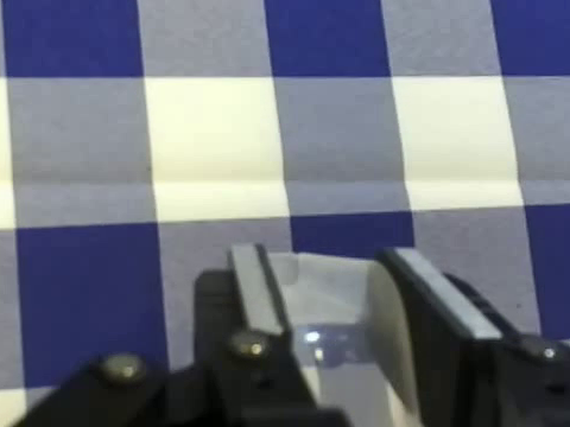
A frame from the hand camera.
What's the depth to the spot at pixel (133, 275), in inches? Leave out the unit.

9.6

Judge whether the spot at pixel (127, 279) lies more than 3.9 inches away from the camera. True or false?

True

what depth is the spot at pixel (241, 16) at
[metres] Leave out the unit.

0.270

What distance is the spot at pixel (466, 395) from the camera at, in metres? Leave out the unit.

0.135

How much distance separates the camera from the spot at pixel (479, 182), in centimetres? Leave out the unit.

28.9

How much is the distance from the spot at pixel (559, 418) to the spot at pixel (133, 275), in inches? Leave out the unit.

6.1

